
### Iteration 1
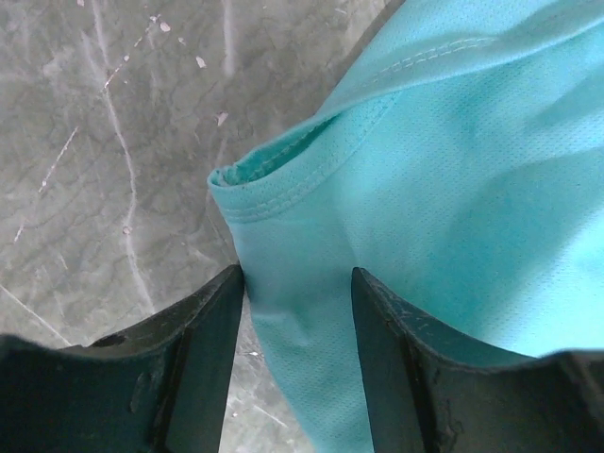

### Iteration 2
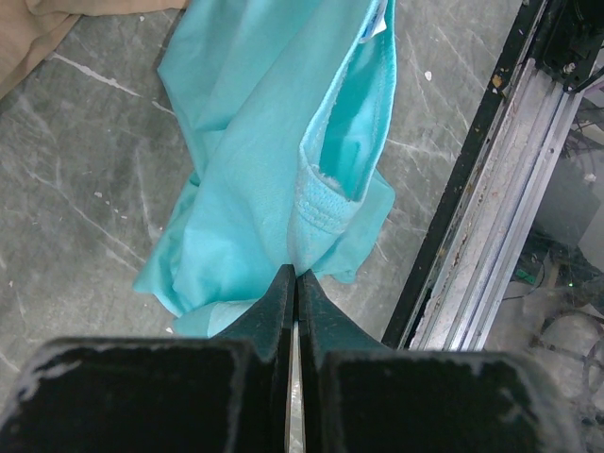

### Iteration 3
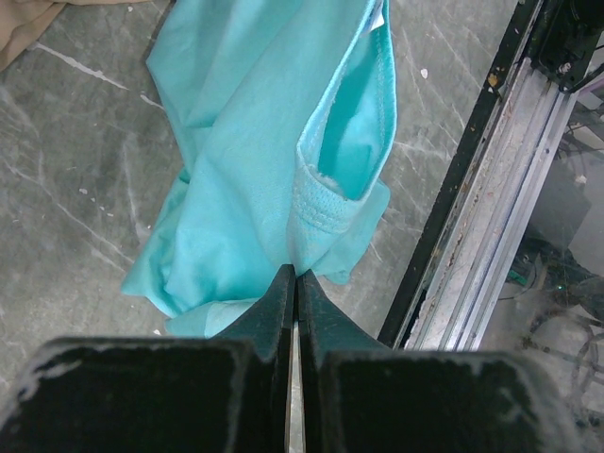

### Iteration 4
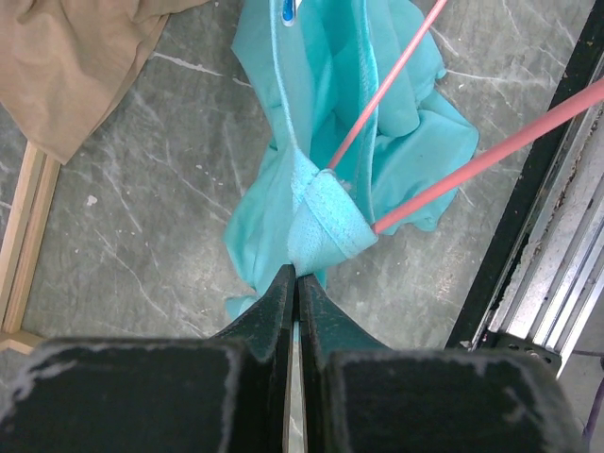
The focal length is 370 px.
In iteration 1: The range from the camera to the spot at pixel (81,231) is 14 cm.
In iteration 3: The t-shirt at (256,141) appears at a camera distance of 21 cm.

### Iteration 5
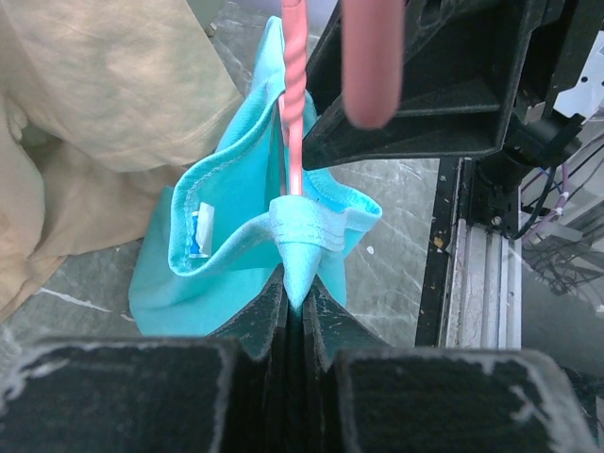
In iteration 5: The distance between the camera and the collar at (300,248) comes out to 11 cm.
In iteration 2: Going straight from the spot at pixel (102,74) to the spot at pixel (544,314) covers 149 cm.
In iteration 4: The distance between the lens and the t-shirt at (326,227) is 13 cm.
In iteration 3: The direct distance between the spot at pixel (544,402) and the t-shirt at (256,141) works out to 20 cm.
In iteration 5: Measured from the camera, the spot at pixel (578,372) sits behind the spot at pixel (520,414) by 81 cm.
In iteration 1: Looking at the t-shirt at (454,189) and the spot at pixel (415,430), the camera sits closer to the spot at pixel (415,430).
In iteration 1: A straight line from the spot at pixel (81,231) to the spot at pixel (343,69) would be 12 cm long.
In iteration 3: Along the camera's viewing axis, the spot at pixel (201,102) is 30 cm out.
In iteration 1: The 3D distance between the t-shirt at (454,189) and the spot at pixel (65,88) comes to 14 cm.
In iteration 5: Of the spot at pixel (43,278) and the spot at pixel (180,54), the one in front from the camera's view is the spot at pixel (180,54).
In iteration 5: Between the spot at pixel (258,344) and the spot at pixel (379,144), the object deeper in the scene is the spot at pixel (379,144).
